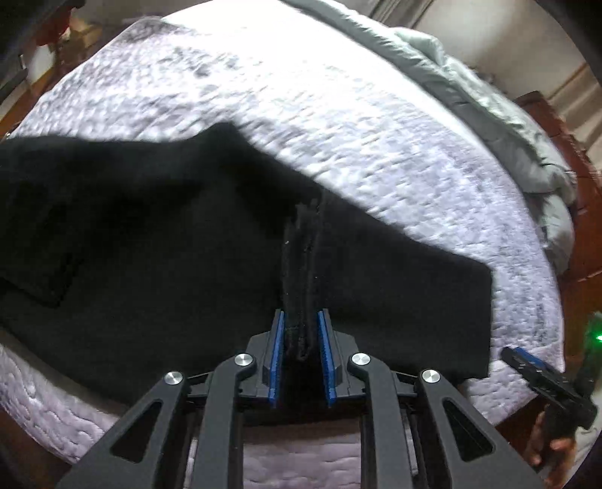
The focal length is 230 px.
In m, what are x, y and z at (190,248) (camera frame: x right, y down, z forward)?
(-0.071, -0.005, 0.136)

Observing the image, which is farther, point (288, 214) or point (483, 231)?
point (483, 231)

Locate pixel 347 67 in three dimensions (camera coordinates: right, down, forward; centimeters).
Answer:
(11.9, -48.3, 43.6)

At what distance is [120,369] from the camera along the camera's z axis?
9.7 cm

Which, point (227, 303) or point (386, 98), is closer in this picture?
point (227, 303)

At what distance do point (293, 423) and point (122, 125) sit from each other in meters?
0.32

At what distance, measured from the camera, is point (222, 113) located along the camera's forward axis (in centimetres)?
20.7

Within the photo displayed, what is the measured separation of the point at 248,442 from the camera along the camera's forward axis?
0.387ft

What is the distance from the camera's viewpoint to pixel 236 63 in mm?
268

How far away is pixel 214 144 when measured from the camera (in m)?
0.15

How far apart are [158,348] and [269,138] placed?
21.5cm

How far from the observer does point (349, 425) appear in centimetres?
14.7

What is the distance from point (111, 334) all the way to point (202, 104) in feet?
0.80

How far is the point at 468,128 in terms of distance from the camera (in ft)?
1.99

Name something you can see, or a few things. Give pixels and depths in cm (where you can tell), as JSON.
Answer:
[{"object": "duvet", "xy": [489, 109]}, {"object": "quilted mattress", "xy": [339, 113], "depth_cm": 28.9}]

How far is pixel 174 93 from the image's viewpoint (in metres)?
0.20

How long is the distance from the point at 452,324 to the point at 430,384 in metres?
0.19
